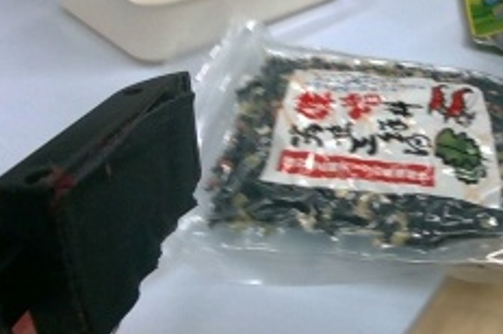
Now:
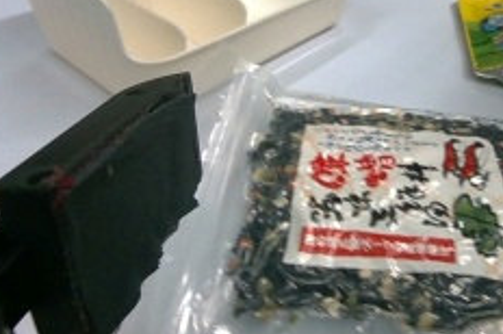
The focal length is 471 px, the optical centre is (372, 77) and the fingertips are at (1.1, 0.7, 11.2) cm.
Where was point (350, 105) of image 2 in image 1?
[341, 56]
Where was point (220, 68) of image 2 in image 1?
[216, 19]
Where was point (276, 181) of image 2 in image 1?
[261, 113]
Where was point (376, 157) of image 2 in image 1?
[361, 95]
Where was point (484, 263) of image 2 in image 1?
[464, 188]
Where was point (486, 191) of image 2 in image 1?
[471, 128]
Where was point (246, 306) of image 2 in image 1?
[220, 218]
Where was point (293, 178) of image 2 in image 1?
[277, 110]
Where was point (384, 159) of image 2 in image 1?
[370, 97]
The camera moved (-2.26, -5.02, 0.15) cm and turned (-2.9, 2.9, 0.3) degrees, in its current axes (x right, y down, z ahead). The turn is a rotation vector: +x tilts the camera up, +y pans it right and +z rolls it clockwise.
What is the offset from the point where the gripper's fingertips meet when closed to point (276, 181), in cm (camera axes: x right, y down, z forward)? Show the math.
Same point in image 1: (261, 113)
Lens distortion: small
Corrected for the turn = (261, 113) rotated by (2.9, -2.9, -0.3) degrees = (236, 90)
Parallax in y = 90 - 181 = -91 px
Pixels from centre = 90 - 77 = 13 px
Depth = (focal length * move down - pixels from centre * move ahead) / parallax = (471 * (-5.02) - 13 * 0.15) / (-91) = (-2364.42 - 1.95) / (-91) = -2366.37 / (-91) = 26.0 cm
Right of the camera = (x - centre x) * depth / focal length = (276 - 372) * 26.0 / 471 = -5.3 cm
Down from the camera = (y - centre y) * depth / focal length = (181 - 77) * 26.0 / 471 = 5.7 cm
From the fingertips = (right, down, depth) - fingertips = (-5.3, 5.7, 26.0) - (1.1, 0.7, 11.2) = (-6.4, 5.0, 14.8) cm
If I closed now, would that point be between the fingertips? no
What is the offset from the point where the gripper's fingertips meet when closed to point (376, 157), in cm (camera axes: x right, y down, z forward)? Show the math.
Same point in image 1: (361, 95)
Lens distortion: small
Corrected for the turn = (361, 95) rotated by (2.9, -2.9, -0.3) degrees = (337, 71)
Parallax in y = 71 - 157 = -86 px
Pixels from centre = 71 - 77 = -6 px
Depth = (focal length * move down - pixels from centre * move ahead) / parallax = (471 * (-5.02) - (-6) * 0.15) / (-86) = (-2364.42 - (-0.9)) / (-86) = -2363.52 / (-86) = 27.5 cm
Right of the camera = (x - centre x) * depth / focal length = (376 - 372) * 27.5 / 471 = 0.2 cm
Down from the camera = (y - centre y) * depth / focal length = (157 - 77) * 27.5 / 471 = 4.7 cm
From the fingertips = (right, down, depth) - fingertips = (0.2, 4.7, 27.5) - (1.1, 0.7, 11.2) = (-0.9, 4.0, 16.3) cm
If I closed now, would that point be between the fingertips? no
